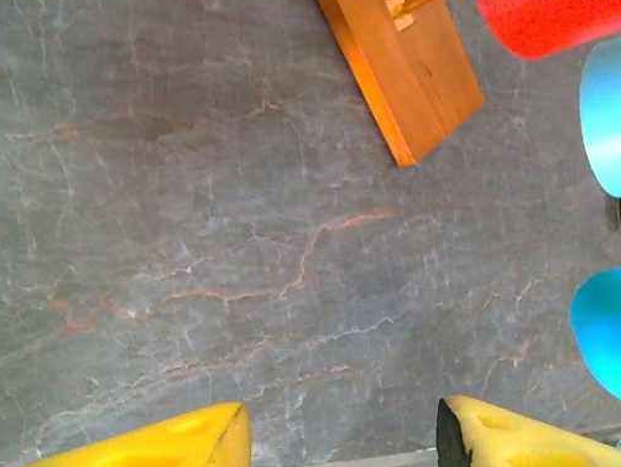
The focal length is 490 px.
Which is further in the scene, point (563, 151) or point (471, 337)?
point (563, 151)

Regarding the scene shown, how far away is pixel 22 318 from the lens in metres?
0.244

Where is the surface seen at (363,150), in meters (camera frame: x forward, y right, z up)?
(0.380, 0.042, 0.065)

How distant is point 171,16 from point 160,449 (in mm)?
283

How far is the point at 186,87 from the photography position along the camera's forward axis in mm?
300

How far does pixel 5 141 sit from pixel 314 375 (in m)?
0.231

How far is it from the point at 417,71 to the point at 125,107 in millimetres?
230

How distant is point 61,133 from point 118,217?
2.01 inches

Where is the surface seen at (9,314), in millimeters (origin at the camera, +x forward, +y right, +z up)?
(241, -145, -39)

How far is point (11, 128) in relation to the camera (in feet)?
0.809

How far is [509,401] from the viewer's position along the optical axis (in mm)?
475

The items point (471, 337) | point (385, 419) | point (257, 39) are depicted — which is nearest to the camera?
point (257, 39)

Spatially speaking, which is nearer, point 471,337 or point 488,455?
point 488,455

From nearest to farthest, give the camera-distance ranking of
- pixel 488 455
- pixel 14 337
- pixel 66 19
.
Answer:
pixel 488 455 < pixel 14 337 < pixel 66 19

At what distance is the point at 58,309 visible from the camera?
25.3 cm

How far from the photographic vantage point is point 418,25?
396 mm

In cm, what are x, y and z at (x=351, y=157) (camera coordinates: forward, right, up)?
(37.3, 3.2, 5.8)

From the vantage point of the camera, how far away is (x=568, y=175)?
574mm

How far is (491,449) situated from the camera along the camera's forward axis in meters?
0.067

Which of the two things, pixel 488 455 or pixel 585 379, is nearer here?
pixel 488 455

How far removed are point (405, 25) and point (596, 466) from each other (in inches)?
15.03

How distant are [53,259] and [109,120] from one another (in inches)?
3.15

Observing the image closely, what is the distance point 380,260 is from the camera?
0.384 metres
